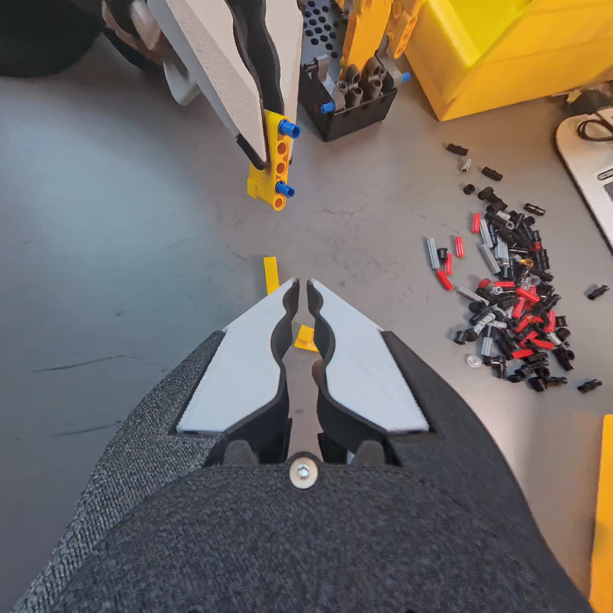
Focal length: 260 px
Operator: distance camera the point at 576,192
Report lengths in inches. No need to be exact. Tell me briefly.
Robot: In this image, the depth of the point at 576,192 is roughly 9 inches.
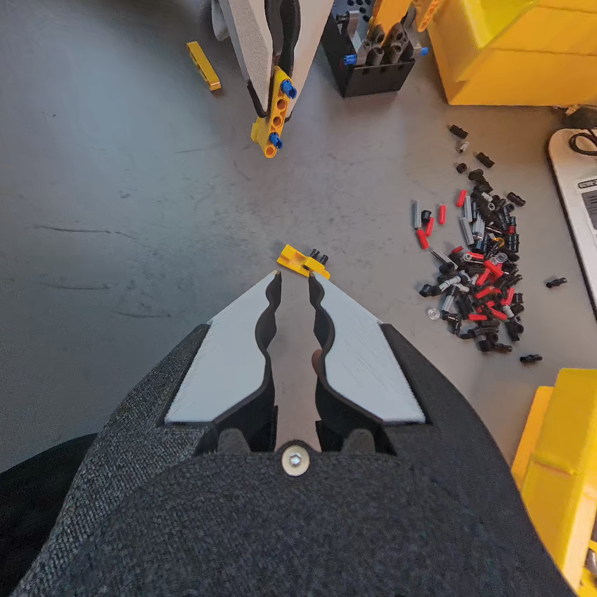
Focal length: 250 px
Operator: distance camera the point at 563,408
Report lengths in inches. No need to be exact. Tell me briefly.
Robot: In this image, the depth of the point at 563,408 is roughly 6 inches.
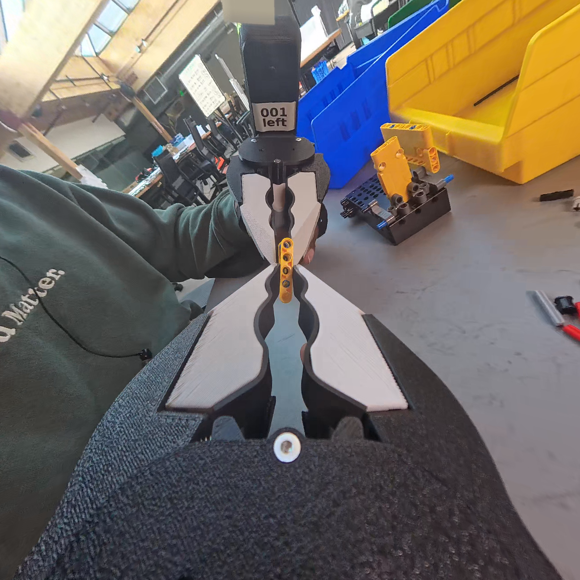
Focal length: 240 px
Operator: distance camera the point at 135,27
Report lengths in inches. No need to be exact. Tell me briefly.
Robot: In this image, the depth of the point at 135,27 is roughly 197 inches.
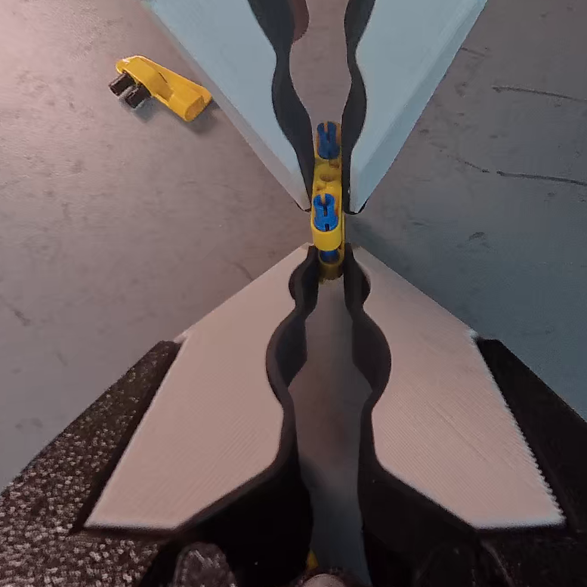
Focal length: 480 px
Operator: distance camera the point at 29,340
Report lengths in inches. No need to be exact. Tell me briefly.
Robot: In this image, the depth of the point at 29,340 is roughly 6 inches.
